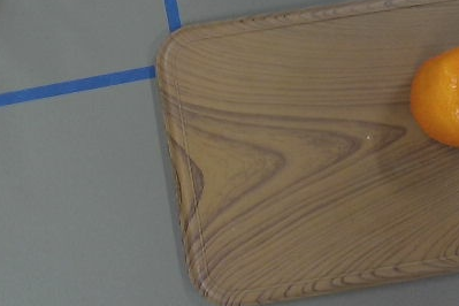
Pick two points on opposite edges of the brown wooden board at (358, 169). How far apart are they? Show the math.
Physical size ≈ 21.5 cm
Edges: (333, 6), (377, 284)
Size in the image = sqrt((377 - 333)^2 + (284 - 6)^2) = 281 px
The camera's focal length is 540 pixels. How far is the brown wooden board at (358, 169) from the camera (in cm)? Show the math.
Depth = focal length * physical size / size in the image = 540 * 21.5 / 281 = 41.3 cm
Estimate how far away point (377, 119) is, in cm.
41.6
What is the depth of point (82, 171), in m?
0.425
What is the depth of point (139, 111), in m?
0.430
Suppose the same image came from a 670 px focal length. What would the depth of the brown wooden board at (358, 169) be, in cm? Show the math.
Depth = focal length * physical size / size in the image = 670 * 21.5 / 281 = 51.3 cm
